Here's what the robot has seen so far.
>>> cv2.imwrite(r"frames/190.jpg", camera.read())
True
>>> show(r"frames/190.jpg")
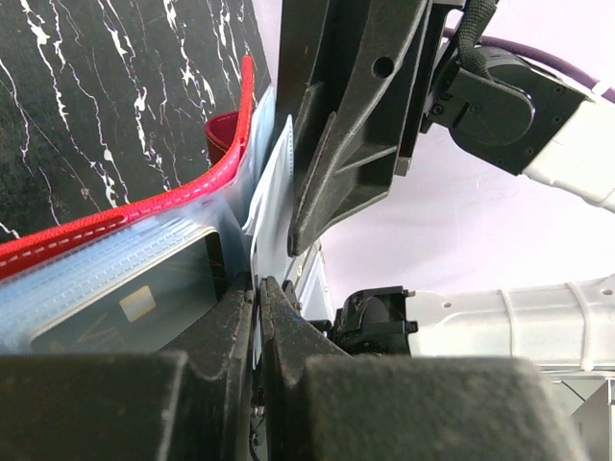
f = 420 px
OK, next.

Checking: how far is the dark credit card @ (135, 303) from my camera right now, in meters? about 0.108 meters
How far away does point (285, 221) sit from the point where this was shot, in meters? about 0.163 meters
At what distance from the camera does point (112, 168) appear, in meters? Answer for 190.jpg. about 0.238 meters
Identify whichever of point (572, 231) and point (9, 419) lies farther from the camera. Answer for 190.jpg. point (572, 231)
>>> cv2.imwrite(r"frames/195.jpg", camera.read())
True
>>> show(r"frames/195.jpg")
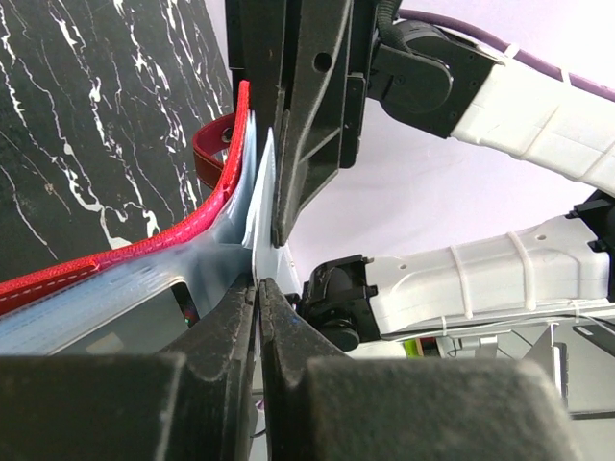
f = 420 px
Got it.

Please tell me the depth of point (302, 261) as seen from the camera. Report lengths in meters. about 0.770 meters
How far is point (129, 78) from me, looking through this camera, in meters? about 0.313 meters
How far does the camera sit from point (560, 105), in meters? about 0.291 meters
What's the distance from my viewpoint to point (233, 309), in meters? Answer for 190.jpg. about 0.104 meters
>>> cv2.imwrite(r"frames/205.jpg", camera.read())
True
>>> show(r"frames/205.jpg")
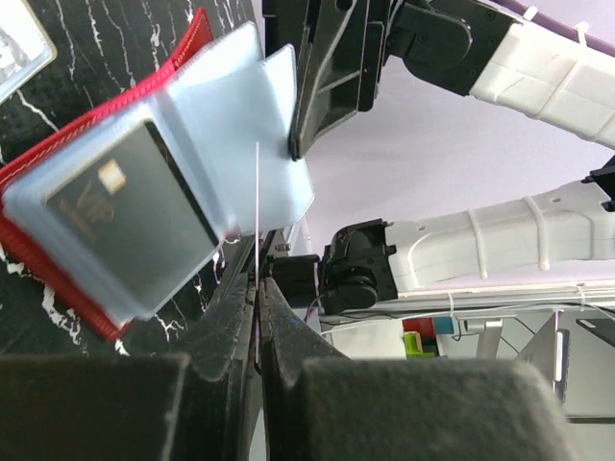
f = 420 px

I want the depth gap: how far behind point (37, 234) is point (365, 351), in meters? about 3.096 meters
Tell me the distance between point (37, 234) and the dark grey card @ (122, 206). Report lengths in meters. about 0.034 meters
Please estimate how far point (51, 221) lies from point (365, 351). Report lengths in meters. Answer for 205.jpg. about 3.282 meters
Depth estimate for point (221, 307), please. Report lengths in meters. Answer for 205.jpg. about 0.107 meters
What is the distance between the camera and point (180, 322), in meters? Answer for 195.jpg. about 0.130 meters
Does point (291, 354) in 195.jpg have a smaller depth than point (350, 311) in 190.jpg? yes
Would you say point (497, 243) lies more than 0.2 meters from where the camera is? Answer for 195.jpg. yes
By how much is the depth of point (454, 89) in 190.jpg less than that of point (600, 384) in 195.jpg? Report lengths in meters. 2.487 meters
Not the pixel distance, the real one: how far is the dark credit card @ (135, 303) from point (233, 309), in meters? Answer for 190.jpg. about 0.028 meters
